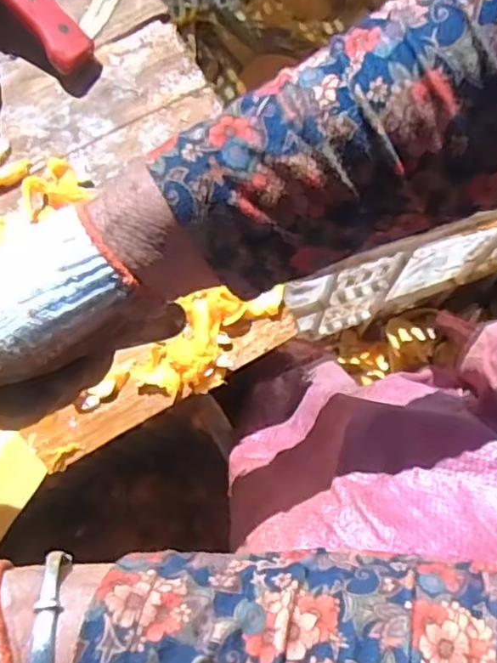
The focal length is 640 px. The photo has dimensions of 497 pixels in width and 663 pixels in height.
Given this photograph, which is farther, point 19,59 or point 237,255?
point 19,59

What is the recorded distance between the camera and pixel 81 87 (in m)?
0.472

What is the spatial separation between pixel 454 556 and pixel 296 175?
0.203 meters

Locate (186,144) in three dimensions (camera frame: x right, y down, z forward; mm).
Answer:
(-24, -72, 257)

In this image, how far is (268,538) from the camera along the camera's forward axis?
34.2 cm

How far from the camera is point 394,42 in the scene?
0.821 ft

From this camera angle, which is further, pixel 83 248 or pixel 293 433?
pixel 293 433

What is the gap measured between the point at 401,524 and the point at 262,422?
152 millimetres

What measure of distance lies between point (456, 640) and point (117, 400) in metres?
0.250

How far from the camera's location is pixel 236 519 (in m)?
0.369

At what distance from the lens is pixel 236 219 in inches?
10.31

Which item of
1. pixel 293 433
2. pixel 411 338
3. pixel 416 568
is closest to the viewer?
pixel 416 568

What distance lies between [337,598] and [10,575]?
0.126m

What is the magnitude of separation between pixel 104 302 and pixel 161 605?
12.0 cm

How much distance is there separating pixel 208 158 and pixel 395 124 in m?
0.074

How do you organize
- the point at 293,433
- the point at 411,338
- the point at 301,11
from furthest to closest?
the point at 301,11 > the point at 411,338 > the point at 293,433

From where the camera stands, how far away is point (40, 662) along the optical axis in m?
0.216

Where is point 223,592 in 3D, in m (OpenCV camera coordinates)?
(-0.010, 0.103, 0.244)

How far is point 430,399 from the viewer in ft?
1.365

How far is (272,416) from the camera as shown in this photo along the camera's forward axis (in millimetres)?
459

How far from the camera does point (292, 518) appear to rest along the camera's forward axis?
34.4 centimetres

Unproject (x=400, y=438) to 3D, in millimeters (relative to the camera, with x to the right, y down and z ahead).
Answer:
(88, 62, 361)

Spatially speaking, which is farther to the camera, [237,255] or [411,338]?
[411,338]
